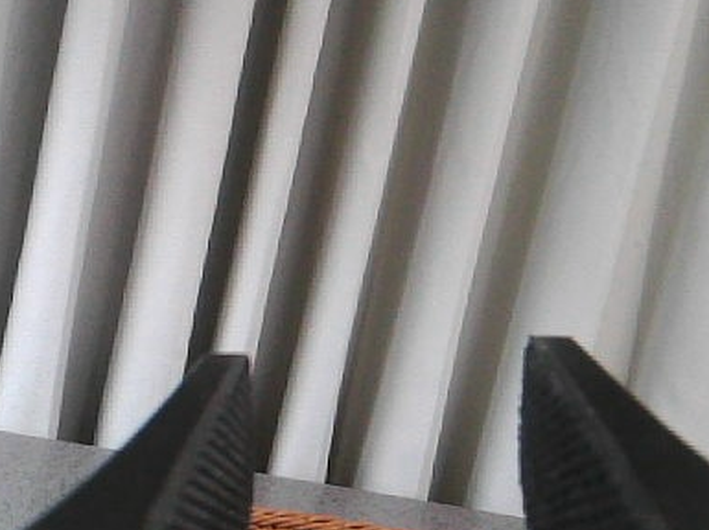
- So how far away from us is the surface at (619, 135) in this picture in mm?
- Somewhere near 759 mm.
- Tell me how far into the scene the surface at (162, 146) sits, measured from the camera. Use mm.
- 749 mm, roughly.
- Distance of the surface at (175, 518) relative to the surface at (162, 146) in mm?
- Around 690 mm.
- The surface at (175, 518) is how far from the camera in mm?
- About 84 mm.
- Give me the depth of the surface at (30, 313). Use mm.
- That's 761 mm.
